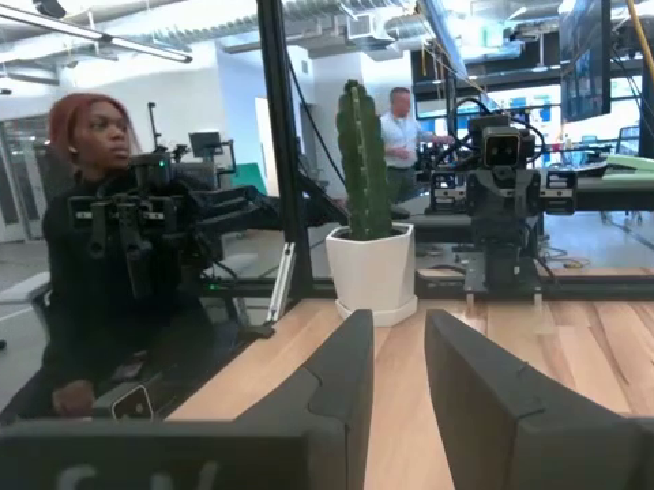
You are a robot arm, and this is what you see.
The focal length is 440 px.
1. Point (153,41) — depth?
5.32 m
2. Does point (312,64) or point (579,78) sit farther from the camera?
point (312,64)
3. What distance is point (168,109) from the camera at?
5.50 m
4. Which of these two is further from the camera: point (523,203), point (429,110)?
point (429,110)
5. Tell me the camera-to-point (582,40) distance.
0.99 m
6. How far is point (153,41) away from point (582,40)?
5.41 m
